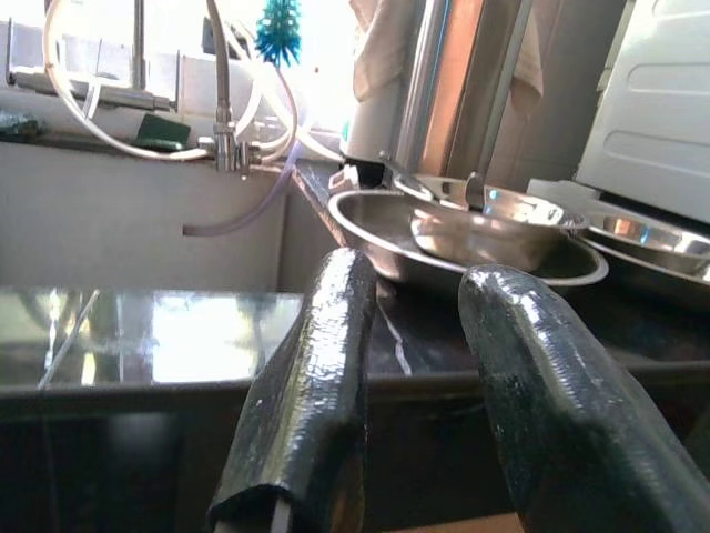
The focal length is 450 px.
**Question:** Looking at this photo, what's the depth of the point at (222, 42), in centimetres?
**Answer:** 48 cm or so.

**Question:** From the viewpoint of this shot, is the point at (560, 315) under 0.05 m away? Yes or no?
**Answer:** no

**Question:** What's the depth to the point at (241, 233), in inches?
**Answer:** 26 in.

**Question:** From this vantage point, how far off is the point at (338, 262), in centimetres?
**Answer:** The point at (338, 262) sits about 9 cm away.

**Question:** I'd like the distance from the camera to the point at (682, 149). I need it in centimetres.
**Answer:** The depth is 51 cm.

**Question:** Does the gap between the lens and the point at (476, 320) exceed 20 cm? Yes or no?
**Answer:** no

